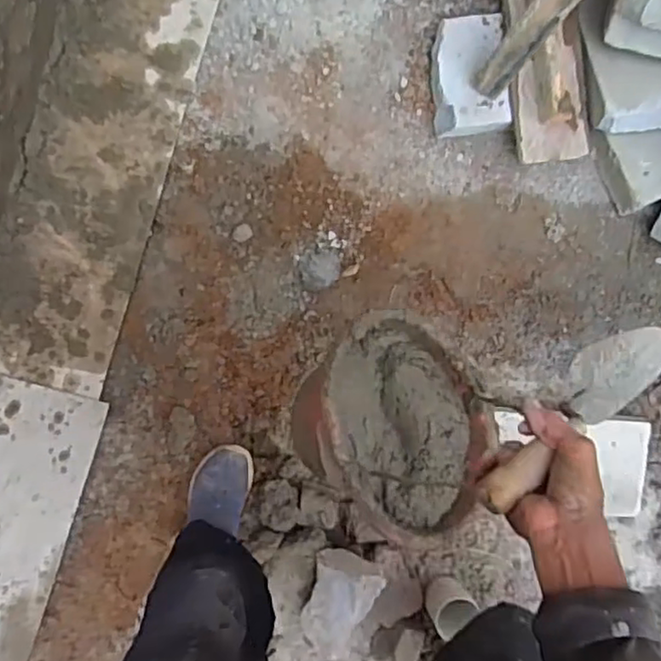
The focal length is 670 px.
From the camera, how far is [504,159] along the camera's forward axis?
1.269 m

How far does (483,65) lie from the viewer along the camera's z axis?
1152 mm

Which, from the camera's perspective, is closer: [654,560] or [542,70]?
[542,70]

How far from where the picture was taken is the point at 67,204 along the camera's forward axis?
1.181 metres

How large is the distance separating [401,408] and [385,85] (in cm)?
66.2

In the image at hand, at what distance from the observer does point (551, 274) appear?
130.7 cm

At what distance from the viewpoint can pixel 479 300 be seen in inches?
51.93

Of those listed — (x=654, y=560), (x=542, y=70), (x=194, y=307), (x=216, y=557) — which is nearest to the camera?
(x=216, y=557)

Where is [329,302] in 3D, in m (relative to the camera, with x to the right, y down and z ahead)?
(-0.002, -0.054, 1.308)

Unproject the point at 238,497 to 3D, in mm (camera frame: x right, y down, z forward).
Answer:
(-175, 319, 1286)

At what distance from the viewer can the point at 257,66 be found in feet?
3.970

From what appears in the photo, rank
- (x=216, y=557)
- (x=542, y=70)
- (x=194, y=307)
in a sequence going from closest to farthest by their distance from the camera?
1. (x=216, y=557)
2. (x=542, y=70)
3. (x=194, y=307)

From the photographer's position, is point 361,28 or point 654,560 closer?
point 361,28

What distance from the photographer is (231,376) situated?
1309 mm

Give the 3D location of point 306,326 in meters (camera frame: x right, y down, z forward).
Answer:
(-0.048, -0.008, 1.325)

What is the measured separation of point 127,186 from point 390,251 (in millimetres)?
493

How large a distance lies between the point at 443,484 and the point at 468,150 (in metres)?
0.656

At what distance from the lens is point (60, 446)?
3.982ft

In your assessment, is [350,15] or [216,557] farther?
[350,15]

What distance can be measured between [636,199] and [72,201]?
1.018 metres

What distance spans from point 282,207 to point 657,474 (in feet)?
3.200

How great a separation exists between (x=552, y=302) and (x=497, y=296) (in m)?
0.114

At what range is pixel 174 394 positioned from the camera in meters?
1.280
